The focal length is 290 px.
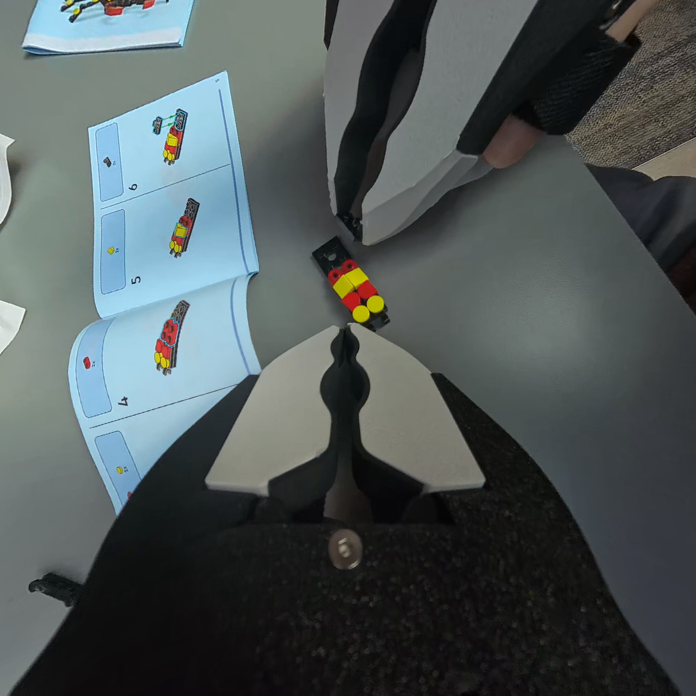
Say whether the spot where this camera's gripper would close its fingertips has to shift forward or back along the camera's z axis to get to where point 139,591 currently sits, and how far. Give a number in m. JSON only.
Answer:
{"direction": "back", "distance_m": 0.099}

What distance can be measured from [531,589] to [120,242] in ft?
0.777

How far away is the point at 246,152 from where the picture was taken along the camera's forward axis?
0.172 m

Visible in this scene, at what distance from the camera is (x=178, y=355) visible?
0.452 ft

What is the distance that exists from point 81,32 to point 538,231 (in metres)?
0.338

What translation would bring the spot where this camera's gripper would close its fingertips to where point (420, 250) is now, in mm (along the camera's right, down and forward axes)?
(36, -39, 2)

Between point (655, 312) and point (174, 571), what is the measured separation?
7.16 inches

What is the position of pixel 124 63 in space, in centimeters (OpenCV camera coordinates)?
(-15.4, -19.6, 20.1)

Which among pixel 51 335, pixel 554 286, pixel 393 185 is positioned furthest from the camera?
pixel 51 335

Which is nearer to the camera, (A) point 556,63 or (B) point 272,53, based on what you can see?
(A) point 556,63

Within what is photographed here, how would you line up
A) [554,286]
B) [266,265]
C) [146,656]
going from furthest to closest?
[266,265] > [554,286] > [146,656]

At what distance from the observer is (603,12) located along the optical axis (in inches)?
2.38

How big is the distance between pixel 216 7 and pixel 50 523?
0.333 metres

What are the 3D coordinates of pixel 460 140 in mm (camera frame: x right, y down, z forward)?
(33, -60, 85)

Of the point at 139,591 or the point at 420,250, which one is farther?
the point at 420,250

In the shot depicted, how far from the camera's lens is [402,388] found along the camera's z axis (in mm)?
89

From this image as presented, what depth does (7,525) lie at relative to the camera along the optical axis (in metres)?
0.168

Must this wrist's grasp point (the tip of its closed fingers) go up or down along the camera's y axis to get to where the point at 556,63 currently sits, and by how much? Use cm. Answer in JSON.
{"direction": "up", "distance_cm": 5.6}

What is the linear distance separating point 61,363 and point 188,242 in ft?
0.352

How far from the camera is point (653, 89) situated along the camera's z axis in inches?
32.02

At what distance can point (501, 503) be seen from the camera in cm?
6.0

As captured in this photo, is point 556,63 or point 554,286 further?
point 554,286

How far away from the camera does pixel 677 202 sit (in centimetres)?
22.4

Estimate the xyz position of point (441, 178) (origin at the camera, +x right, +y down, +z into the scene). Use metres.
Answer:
(0.030, -0.055, 0.095)

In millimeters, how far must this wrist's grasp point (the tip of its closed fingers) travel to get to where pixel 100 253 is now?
164

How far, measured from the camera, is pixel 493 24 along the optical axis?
0.071m

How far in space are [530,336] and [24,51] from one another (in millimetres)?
404
